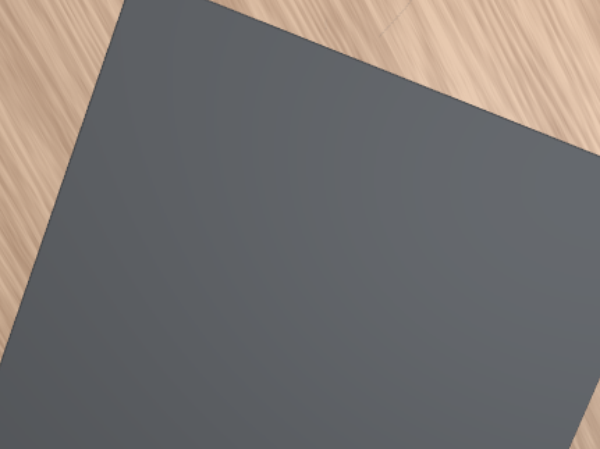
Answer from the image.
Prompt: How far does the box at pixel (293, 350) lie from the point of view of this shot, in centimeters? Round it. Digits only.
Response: 16

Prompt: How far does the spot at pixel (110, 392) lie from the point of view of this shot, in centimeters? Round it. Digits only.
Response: 15

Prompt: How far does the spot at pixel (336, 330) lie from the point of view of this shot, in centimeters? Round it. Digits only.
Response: 16

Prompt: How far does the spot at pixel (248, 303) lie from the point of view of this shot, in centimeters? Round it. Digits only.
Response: 16

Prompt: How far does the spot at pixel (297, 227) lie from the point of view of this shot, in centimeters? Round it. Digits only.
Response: 16

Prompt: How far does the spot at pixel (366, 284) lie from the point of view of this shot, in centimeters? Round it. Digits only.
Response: 16

